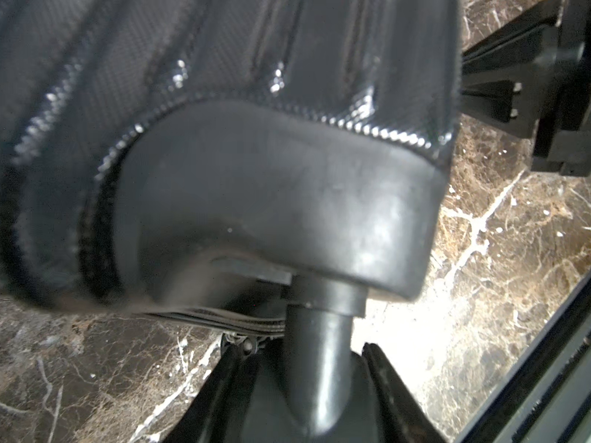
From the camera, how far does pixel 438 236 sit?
0.28 meters

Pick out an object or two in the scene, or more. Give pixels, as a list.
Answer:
- spinner-wheel assembly [317, 345]

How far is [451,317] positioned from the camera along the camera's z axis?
262 mm

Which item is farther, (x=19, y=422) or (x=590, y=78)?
(x=19, y=422)

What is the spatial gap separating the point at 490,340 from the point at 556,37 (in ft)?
0.84

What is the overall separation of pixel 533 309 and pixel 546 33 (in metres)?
0.27

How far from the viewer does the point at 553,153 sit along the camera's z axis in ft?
0.44

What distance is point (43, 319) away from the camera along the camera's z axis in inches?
9.45

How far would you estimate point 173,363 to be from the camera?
0.24 meters

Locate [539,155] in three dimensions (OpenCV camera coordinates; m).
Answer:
(0.145, -0.037, 0.145)

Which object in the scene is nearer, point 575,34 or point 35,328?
point 575,34

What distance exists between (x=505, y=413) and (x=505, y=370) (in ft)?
0.12

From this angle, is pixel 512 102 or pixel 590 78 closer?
pixel 590 78

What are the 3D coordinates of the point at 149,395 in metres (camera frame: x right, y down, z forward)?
(-0.132, 0.147, 0.229)

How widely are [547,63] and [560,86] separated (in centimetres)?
1.4

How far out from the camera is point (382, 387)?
0.209 feet

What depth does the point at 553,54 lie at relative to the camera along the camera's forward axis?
0.12m

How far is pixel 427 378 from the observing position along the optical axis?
24.6cm
